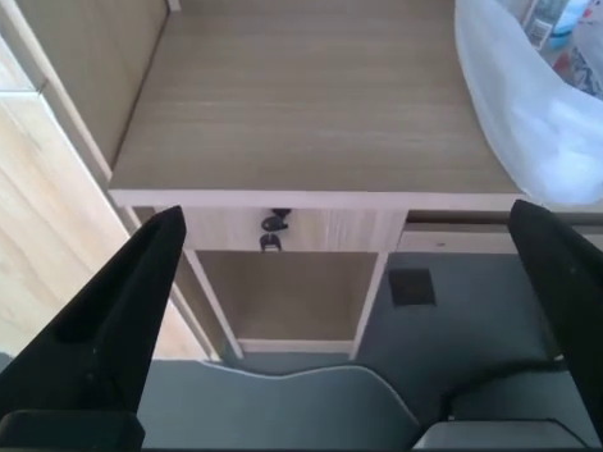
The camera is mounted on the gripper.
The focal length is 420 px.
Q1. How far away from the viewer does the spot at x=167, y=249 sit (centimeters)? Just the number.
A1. 11.4

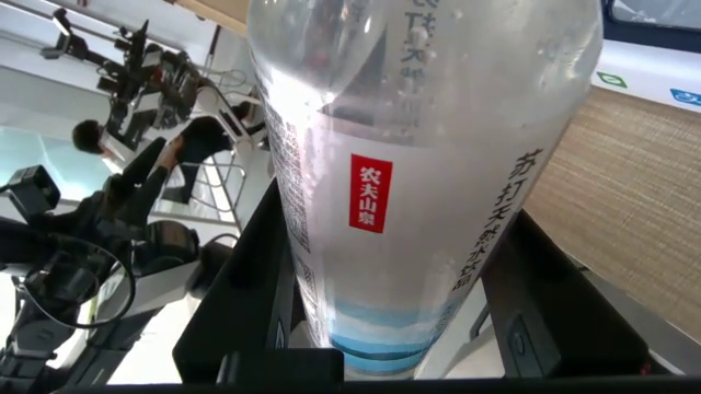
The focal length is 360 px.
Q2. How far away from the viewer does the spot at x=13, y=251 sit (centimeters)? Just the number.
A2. 39.4

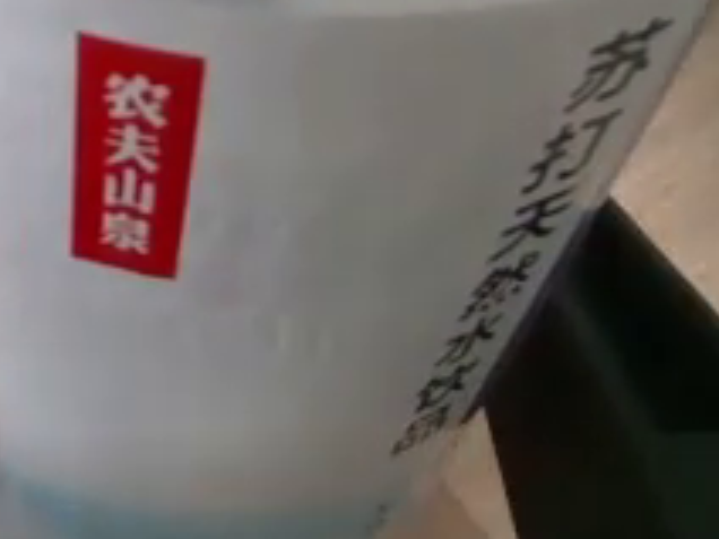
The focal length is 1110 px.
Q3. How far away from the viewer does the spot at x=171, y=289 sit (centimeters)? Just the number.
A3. 6.9

